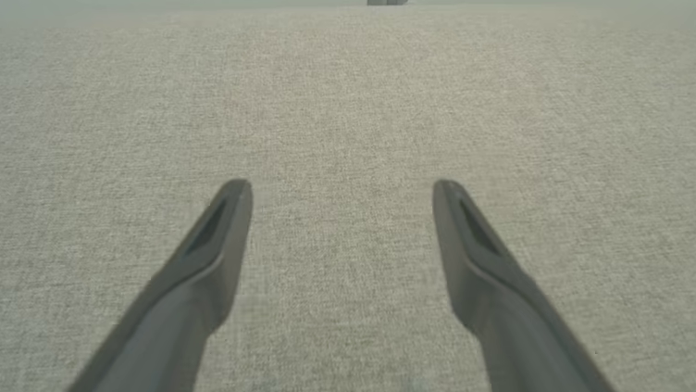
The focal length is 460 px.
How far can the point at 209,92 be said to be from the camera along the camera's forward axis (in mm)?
265

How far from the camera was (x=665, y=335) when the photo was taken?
0.558ft

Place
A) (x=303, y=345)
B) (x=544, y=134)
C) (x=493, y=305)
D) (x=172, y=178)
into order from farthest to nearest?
(x=544, y=134)
(x=172, y=178)
(x=303, y=345)
(x=493, y=305)

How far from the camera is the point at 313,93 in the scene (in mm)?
267

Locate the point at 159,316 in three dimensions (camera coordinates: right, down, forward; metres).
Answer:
(-0.029, 0.018, 0.069)

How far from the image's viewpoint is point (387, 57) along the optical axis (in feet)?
0.999

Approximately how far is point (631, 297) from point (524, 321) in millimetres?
136

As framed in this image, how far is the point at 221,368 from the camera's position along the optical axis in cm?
15.5

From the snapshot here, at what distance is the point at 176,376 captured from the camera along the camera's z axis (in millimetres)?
70

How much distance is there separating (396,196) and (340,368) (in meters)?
0.083

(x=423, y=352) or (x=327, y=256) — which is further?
(x=327, y=256)

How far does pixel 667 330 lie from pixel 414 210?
4.09 inches

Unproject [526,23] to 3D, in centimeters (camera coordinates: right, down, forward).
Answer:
(14.7, -14.3, 36.6)

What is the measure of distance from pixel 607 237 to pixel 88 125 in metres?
0.264

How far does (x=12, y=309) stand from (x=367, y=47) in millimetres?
255

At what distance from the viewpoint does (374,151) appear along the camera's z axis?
231 millimetres

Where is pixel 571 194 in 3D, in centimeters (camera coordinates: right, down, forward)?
(10.5, -0.2, 21.5)

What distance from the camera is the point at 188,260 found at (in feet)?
0.255

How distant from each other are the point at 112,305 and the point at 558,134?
0.752ft

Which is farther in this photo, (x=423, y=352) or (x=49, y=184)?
(x=49, y=184)

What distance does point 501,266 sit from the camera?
0.081m

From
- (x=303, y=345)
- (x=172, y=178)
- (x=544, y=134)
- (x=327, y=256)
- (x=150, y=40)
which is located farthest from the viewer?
(x=150, y=40)

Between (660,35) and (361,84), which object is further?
(660,35)
